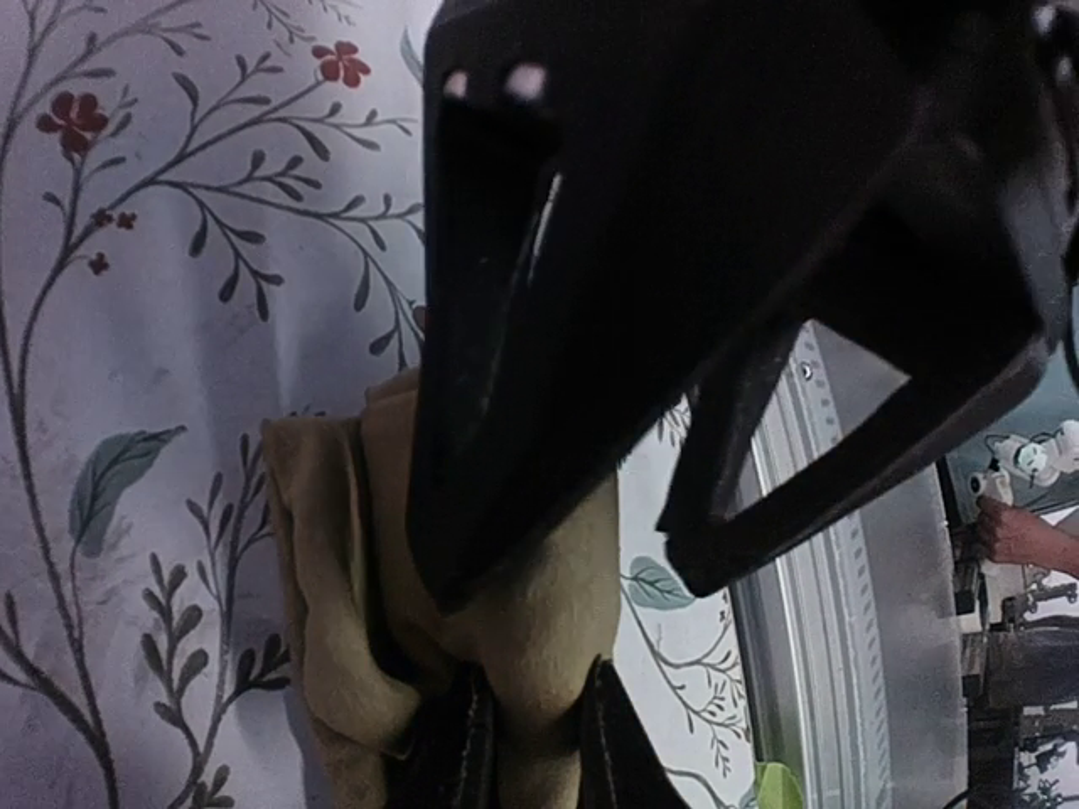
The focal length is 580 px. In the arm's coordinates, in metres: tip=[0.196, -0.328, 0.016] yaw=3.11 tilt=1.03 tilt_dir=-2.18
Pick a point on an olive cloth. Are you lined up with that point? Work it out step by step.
Olive cloth: pixel (376, 649)
Going straight down, the gripper lands at: (536, 686)
Gap right in the image ~ -0.026 m
Gap up in the image ~ 0.007 m
Image right, in the arm's axes = (cos(yaw), sin(yaw)) = (cos(3.11), sin(3.11)) = (-1.000, 0.032)
Image up, in the arm's axes = (-sin(yaw), cos(yaw)) = (-0.032, -1.000)
Move = gap right * image right + gap up * image up = -0.026 * (-1.000, 0.032) + 0.007 * (-0.032, -1.000) = (0.026, -0.008) m
Goal = tip + move = (0.196, -0.328) + (0.026, -0.008) = (0.222, -0.336) m
Length of the move = sqrt(0.026**2 + (-0.008)**2) = 0.027 m
Lined up (within 0.02 m)? 0.027 >= 0.02, so no
